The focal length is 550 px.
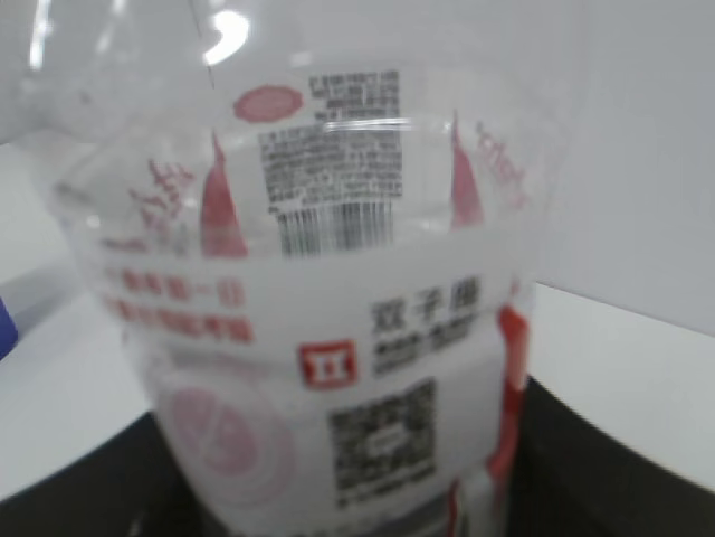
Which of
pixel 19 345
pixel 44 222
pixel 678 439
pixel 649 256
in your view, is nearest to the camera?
pixel 678 439

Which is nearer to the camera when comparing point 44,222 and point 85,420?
point 85,420

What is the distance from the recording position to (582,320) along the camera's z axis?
12.69 inches

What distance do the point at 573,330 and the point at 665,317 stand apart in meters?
0.051

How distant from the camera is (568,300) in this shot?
338 mm

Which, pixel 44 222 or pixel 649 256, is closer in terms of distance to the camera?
pixel 649 256

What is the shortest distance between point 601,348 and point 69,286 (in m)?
0.371

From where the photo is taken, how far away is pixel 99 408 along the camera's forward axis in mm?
308

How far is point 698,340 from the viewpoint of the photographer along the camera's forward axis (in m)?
0.298

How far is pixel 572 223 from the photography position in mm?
321

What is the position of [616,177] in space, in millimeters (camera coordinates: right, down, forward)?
(135, -37, 291)

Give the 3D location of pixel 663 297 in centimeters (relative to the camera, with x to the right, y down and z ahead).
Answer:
(16.9, 2.7, 30.9)

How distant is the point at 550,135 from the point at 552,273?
0.091 m

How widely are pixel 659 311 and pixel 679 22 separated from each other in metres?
0.157

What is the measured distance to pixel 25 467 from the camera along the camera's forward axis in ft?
0.916

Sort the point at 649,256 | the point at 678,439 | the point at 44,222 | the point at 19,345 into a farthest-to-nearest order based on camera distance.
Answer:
1. the point at 44,222
2. the point at 19,345
3. the point at 649,256
4. the point at 678,439

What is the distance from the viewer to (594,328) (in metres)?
0.316

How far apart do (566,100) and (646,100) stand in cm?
3.9

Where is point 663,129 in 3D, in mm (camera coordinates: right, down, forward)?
(145, -57, 264)

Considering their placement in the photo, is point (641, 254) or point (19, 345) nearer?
point (641, 254)

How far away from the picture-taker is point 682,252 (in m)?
0.289

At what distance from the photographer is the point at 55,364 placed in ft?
1.129

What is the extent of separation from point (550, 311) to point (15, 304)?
0.375m
